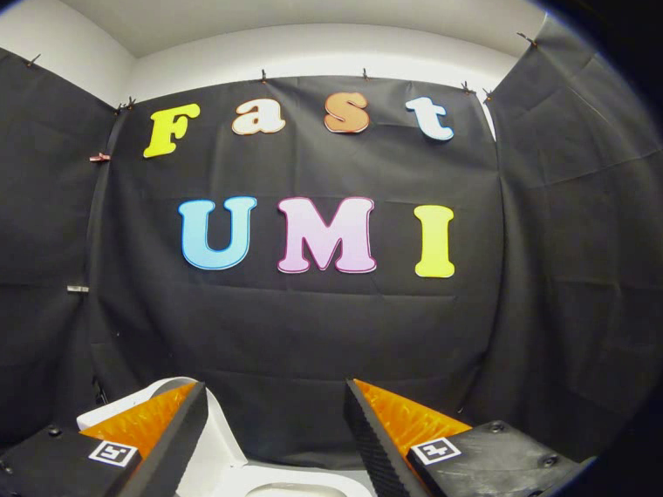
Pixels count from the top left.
From where this photo was taken, how far away is pixel (499,215)?
Answer:
100.9 cm
How far from the camera would you say pixel (472,388) is?
Answer:
93.8 cm
How far from the camera would you say pixel (306,208) is?
Answer:
104.7 cm
How far apart, point to point, are pixel (160,355) and pixel (306,208)?
Answer:
91.5 cm
Give the depth of pixel (414,328) relative to the camera.
Answer:
95.1 cm
If I'm looking through this camera, how far away is pixel (506,197)?
Answer:
99.3 cm
